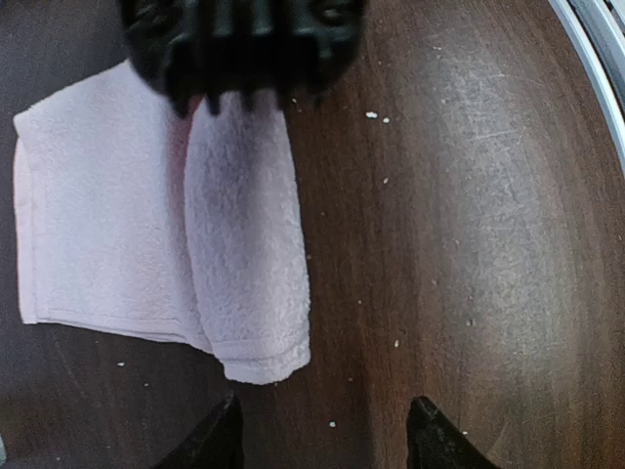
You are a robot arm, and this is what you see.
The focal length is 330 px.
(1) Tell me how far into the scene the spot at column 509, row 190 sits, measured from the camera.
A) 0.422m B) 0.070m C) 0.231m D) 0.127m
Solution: D
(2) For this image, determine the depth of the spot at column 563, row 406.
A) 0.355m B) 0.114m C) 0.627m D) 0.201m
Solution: B
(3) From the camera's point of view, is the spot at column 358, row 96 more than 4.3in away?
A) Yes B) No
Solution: A
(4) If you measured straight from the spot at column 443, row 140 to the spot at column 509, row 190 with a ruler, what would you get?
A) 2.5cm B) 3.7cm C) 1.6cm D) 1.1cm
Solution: B
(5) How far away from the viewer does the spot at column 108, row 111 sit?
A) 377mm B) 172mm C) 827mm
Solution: B
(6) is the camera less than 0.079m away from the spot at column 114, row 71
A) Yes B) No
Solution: B
